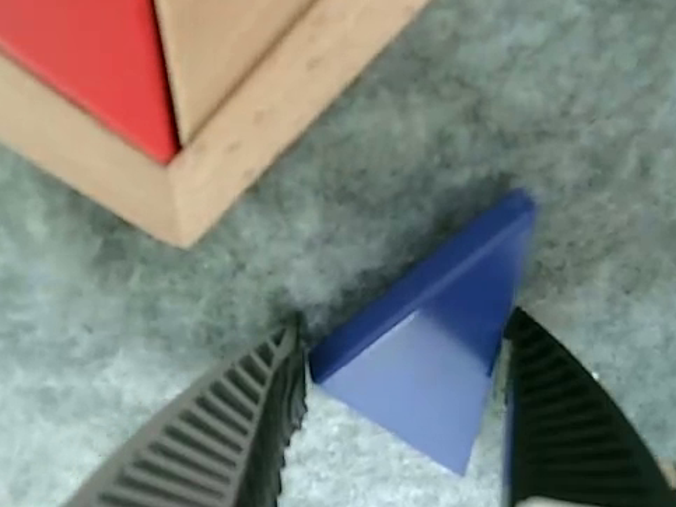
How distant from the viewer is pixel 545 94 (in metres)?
0.095

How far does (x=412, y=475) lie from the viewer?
14.6 centimetres

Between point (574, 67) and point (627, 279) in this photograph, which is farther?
point (627, 279)

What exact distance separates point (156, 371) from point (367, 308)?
3.9 cm

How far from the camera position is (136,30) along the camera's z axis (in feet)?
0.227

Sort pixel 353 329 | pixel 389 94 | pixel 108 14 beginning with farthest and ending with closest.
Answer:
pixel 353 329
pixel 389 94
pixel 108 14

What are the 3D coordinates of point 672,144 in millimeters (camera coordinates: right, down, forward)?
(56, -18, 105)

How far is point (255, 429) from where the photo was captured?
0.308 ft

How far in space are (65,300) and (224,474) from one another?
0.038 meters

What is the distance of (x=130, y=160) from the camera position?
0.079 meters

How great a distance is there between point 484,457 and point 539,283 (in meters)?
0.050

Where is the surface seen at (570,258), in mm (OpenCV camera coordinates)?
(43, 1, 116)

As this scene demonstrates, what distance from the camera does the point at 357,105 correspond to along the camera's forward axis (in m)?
0.091

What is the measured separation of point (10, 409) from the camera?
0.112 meters

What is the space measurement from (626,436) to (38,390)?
0.094 metres

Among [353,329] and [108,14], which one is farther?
[353,329]

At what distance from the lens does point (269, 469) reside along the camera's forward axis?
97 millimetres

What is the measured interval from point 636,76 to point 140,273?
0.082 meters

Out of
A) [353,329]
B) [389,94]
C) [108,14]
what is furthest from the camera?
[353,329]

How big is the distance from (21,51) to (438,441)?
98mm

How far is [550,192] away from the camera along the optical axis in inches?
4.17

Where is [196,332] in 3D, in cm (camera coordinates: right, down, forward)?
(-2.4, 1.4, 11.0)
